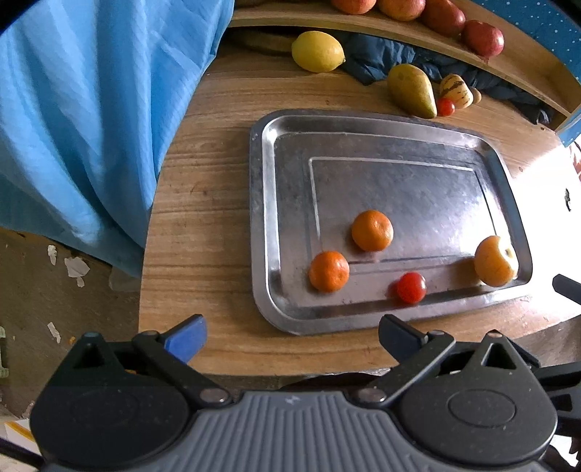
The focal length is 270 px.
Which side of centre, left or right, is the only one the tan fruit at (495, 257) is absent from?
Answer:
left
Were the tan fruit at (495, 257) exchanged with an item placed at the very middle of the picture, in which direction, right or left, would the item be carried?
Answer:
right
